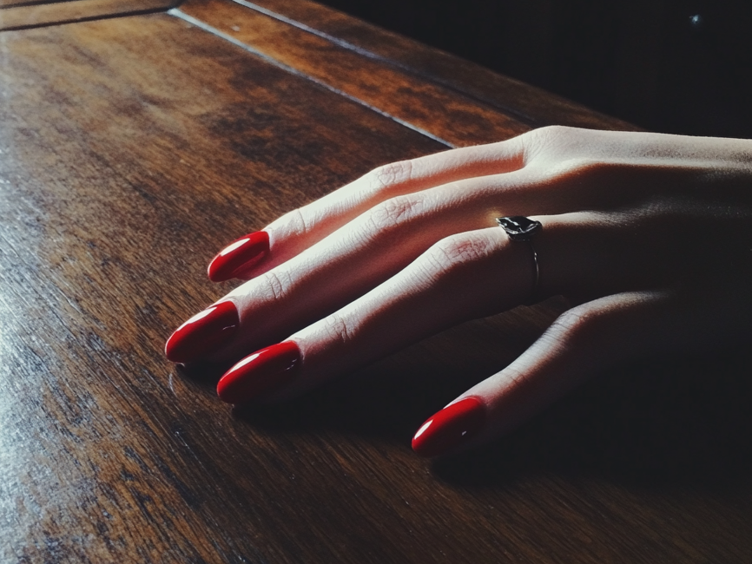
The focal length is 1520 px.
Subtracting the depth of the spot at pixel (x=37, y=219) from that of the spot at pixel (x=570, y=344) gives -0.07 m.
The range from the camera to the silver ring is 0.33 m.
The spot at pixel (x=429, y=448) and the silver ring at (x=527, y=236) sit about 0.06 m from each other.
